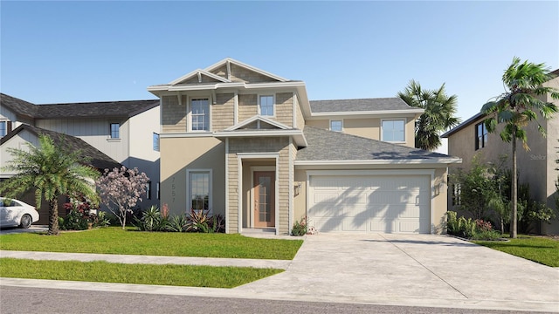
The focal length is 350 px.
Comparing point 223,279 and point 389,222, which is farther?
point 389,222

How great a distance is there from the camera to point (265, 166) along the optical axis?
16.0m

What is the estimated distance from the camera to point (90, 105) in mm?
24125

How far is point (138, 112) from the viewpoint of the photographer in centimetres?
2205

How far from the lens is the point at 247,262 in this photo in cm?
892

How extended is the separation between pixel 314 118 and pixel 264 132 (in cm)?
822

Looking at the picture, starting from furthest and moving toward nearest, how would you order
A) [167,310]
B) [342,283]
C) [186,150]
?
[186,150] → [342,283] → [167,310]

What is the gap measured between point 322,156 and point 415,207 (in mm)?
4398

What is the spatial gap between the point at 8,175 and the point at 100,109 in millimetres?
6498

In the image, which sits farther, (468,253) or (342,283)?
(468,253)

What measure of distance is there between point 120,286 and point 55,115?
19800 millimetres

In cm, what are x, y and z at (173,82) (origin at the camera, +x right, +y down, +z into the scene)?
(-501, -352, 1669)

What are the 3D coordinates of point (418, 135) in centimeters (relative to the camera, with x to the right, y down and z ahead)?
(1058, -163, 2686)

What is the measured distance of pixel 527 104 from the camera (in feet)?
43.6

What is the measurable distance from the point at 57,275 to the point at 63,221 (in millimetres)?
9973

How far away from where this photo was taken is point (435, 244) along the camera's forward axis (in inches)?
475

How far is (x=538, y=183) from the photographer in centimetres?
1552

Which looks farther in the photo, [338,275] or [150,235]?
[150,235]

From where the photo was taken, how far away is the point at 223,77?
17.1 metres

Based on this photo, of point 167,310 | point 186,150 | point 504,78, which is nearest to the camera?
point 167,310

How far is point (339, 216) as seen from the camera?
15.1 meters

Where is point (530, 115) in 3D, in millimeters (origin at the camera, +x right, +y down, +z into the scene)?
(9425, -1557, 13273)

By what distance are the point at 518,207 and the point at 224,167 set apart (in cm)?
1262
